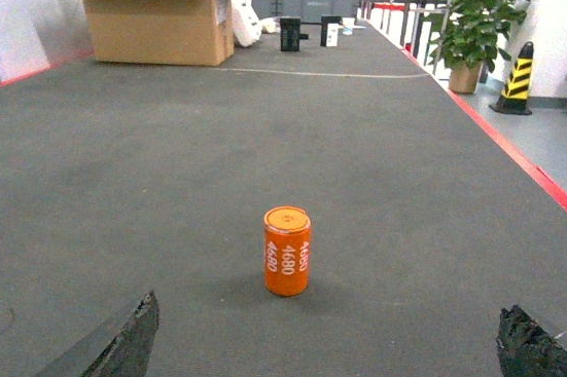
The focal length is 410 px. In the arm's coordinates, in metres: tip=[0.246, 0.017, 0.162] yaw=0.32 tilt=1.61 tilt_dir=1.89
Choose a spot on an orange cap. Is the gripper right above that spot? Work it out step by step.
Orange cap: pixel (287, 252)
Spot straight below the gripper: below the picture
Error right in the picture ≈ -0.002 m
Error up in the picture ≈ 0.247 m
Picture right, in the arm's axes = (cos(yaw), sin(yaw)) = (cos(0.32), sin(0.32)) = (0.949, 0.315)
Picture up, in the arm's axes = (-sin(yaw), cos(yaw)) = (-0.315, 0.949)
Move = error right × picture right + error up × picture up = -0.002 × (0.949, 0.315) + 0.247 × (-0.315, 0.949) = (-0.080, 0.234) m
New position = tip + move = (0.246, 0.017) + (-0.080, 0.234) = (0.166, 0.251) m
Length of the move = √((-0.080)² + 0.234²) = 0.247 m
Lined up (within 0.02 m)? 0.247 ≥ 0.02, so no
